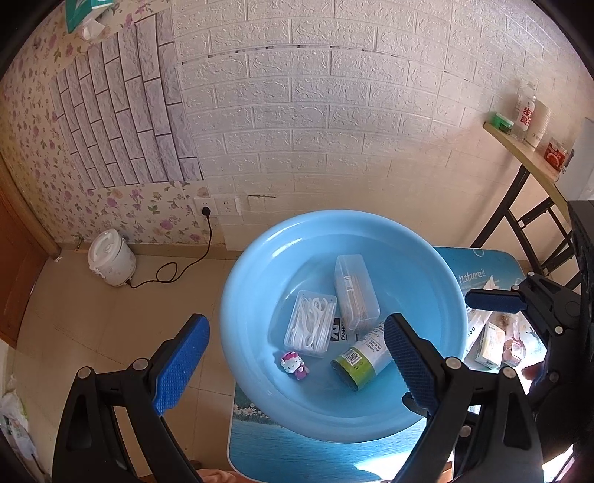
Q1. Say the depth of the worktop at (304, 446). (Unit: centimetres) Reply in plain English.
A1. Depth: 18.6 centimeters.

Q2. Report the depth value at the blue basin at (260, 372). (Unit: centimetres) Reply in plain English.
A2. Estimated at 17.6 centimeters.

Q3. Of the small cat figurine at (293, 365) and point (297, 102), which sits deeper in the scene? Reply in plain English.
A3. The more distant is point (297, 102).

Q4. I'd like to know which is nearer the camera: the toothpick box at (355, 292) or the green-ended canister at (362, 359). Reply in plain English.
A4. The green-ended canister is nearer.

Q5. I want to know how far the floss-pick box at (311, 324) is from the camera. (Unit: centimetres) Reply in plain English.
A5. 26.4 centimeters, roughly.

Q6. Compute the depth of point (392, 305) in camera coordinates. (Unit: centimetres) Reply in plain English.
A6. Depth: 28.8 centimeters.

Q7. Report the depth value at point (395, 219). (Unit: centimetres) Reply in plain English.
A7. Maybe 78.3 centimeters.

Q8. I'm wondering how far the blue basin at (260, 372) is from the green-ended canister at (362, 359). (Unit: centimetres) Reply in plain English.
A8. Somewhere around 10.5 centimeters.

